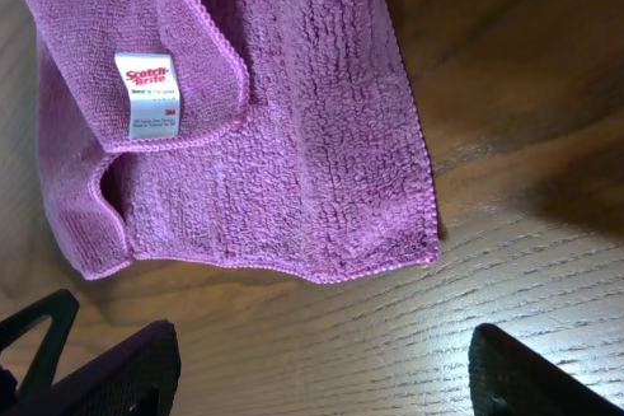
Were the photo reflected across its vertical midline, where would the white tag at (x=148, y=69) end up, left or right? right
If you cut the picture in two and binned the half with the white tag at (x=148, y=69), which half, left or right, did you bin? left
